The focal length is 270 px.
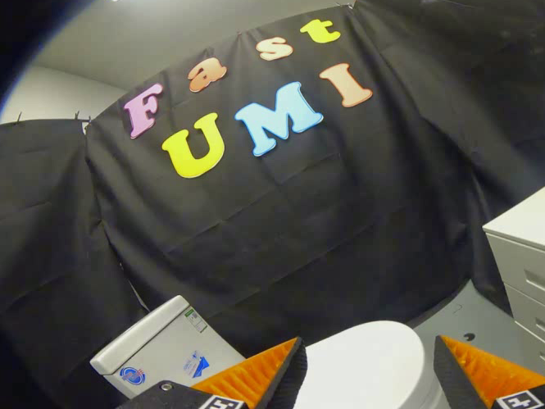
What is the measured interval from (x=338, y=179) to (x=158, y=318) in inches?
35.24

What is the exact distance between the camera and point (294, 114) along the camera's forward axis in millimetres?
1216

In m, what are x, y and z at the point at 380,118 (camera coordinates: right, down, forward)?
(0.461, -0.467, 1.107)

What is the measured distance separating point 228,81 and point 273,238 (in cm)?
102.6

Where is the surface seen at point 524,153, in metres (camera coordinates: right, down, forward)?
(0.780, -0.228, 0.573)

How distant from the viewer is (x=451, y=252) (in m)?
0.94

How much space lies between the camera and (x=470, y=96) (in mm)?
713

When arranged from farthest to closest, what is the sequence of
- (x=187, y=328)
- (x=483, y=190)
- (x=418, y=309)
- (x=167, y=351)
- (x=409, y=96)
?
(x=409, y=96), (x=418, y=309), (x=483, y=190), (x=187, y=328), (x=167, y=351)

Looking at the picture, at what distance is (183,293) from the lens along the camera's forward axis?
3.844 feet

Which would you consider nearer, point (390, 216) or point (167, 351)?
point (167, 351)

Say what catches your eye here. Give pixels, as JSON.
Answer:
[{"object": "closed toilet lid", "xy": [357, 388]}]

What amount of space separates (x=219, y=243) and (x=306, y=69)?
1076mm

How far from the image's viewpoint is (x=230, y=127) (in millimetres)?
1299

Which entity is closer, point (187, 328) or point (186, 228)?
point (187, 328)

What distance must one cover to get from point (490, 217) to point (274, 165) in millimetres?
948

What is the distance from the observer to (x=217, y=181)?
4.104 ft

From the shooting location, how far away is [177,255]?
1.21 metres

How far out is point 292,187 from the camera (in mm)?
1141
